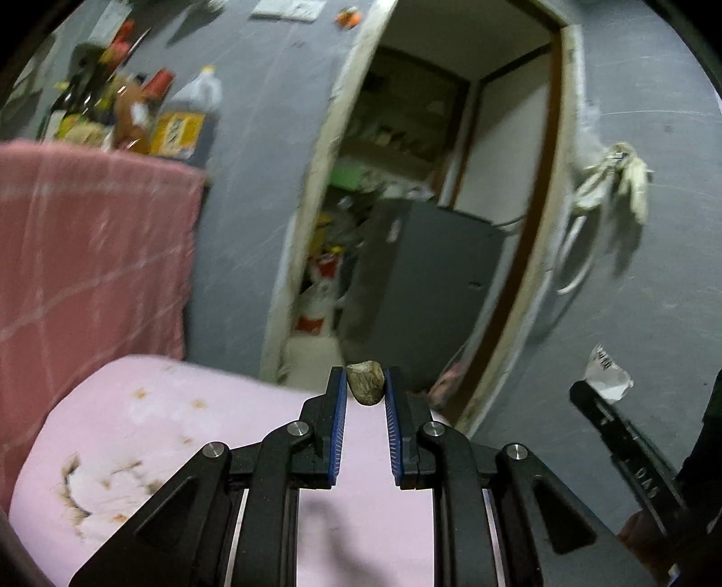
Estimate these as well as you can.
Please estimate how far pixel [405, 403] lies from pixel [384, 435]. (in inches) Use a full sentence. Measured point to point, pixel [405, 403] and pixel [384, 435] are 9.0 inches apart.
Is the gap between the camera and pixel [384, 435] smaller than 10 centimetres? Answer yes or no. No
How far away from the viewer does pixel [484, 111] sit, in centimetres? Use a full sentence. Pixel [484, 111] lies at roughly 141.6 centimetres from the camera.
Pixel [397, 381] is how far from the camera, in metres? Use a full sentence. Pixel [397, 381] is at a depth of 0.112 metres.
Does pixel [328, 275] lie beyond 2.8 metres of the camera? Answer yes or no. No
